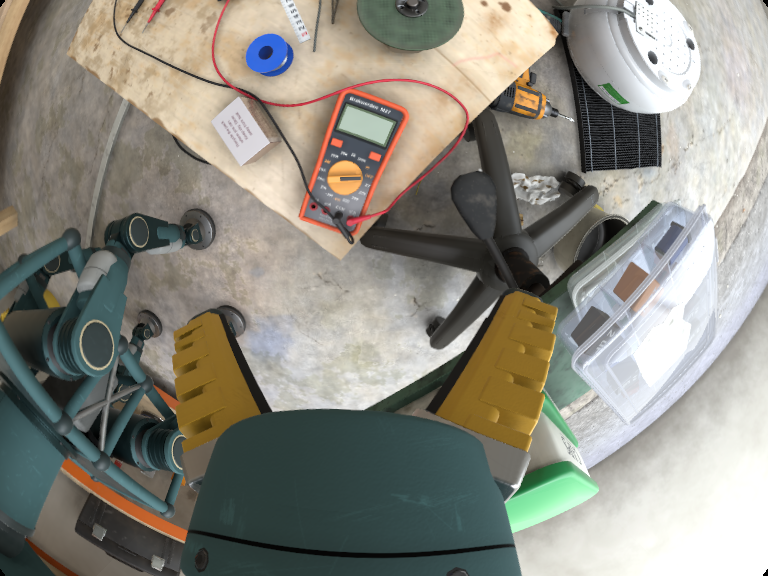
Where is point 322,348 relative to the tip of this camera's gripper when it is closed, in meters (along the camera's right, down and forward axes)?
(-0.152, 0.142, 0.615)

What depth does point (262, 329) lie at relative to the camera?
2.286 feet

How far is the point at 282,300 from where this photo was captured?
0.654 meters

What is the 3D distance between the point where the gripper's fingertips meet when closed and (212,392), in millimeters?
64

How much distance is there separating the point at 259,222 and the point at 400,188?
355 mm

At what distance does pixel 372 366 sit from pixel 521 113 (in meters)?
0.701

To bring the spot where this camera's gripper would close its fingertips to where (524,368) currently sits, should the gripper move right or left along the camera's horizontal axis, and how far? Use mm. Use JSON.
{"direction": "right", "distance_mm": 48}

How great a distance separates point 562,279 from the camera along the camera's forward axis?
280 mm

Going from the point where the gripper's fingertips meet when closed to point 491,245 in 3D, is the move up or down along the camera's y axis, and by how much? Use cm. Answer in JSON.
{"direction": "up", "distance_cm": 6.3}

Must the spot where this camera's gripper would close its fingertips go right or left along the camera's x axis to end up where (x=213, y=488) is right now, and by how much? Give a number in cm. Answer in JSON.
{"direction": "left", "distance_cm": 1.8}

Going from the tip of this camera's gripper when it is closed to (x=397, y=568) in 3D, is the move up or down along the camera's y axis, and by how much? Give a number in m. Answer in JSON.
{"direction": "down", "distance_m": 0.015}

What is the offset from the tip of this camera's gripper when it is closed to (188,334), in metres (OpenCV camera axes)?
(-0.066, 0.001, -0.024)

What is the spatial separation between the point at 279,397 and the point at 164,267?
0.530 meters

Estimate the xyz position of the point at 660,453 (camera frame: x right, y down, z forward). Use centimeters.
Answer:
(197.3, 118.1, 110.2)

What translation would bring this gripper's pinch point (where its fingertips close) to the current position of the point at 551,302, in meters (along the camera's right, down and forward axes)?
(0.179, -0.003, 0.138)

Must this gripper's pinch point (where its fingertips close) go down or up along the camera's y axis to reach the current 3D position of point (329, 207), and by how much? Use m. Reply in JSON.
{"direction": "up", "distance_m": 0.110}

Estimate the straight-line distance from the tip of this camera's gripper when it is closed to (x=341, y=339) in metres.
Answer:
0.619

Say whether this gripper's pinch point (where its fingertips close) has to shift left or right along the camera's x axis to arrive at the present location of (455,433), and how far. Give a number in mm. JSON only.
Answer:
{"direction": "right", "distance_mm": 23}

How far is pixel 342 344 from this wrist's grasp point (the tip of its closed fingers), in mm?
630

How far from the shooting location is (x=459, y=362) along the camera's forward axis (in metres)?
0.077
